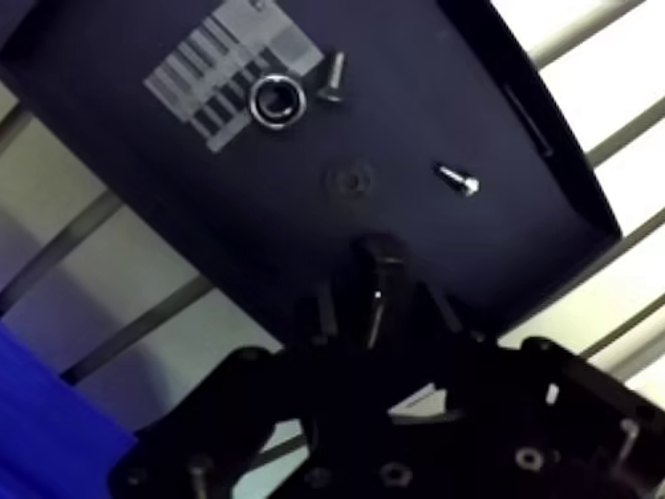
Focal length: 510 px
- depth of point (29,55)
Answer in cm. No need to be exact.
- 14 centimetres
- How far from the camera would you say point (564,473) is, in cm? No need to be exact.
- 9 centimetres
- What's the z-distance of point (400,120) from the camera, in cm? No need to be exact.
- 17 centimetres
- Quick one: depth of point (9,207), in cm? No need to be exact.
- 18 centimetres
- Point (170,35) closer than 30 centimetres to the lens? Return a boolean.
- True
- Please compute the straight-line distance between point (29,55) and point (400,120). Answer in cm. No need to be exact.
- 13 centimetres
